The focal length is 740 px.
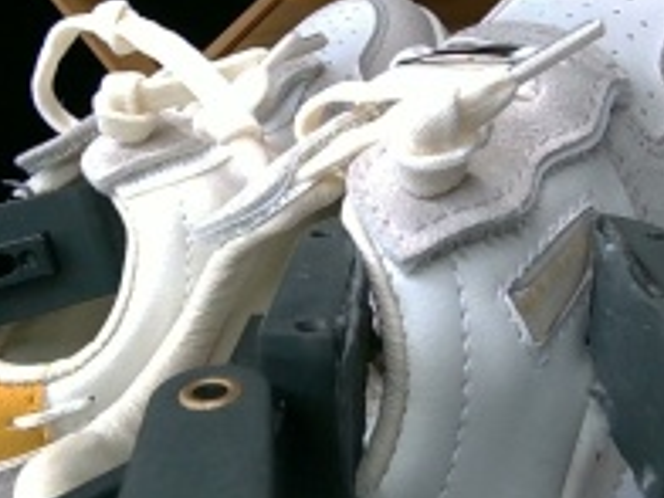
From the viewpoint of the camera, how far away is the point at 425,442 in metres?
0.09

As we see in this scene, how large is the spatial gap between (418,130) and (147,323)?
0.06 metres

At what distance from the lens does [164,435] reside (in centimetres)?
6.5

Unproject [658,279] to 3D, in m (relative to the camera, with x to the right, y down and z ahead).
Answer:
(0.037, 0.003, 0.080)

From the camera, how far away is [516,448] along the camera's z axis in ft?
0.29

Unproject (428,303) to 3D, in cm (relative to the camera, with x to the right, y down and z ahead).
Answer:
(1.2, 0.7, 9.0)

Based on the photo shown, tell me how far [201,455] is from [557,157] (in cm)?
6.7

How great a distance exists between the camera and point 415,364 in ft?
0.29

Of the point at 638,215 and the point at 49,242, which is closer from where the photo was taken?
the point at 638,215

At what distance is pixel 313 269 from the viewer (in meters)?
0.09

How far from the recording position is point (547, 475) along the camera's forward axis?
91mm

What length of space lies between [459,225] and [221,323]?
0.05m

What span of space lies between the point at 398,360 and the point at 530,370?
0.056ft

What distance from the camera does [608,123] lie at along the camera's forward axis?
0.380 ft

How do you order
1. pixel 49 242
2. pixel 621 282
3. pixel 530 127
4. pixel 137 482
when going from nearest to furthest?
pixel 137 482
pixel 621 282
pixel 530 127
pixel 49 242

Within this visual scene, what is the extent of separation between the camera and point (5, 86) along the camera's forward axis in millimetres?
1125

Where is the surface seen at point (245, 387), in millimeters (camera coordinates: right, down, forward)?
(-8, 13, 70)

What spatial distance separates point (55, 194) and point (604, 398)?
0.359ft

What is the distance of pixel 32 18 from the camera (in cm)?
111.2

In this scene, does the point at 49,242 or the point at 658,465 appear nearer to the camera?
the point at 658,465

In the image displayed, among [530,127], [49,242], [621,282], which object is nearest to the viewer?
[621,282]
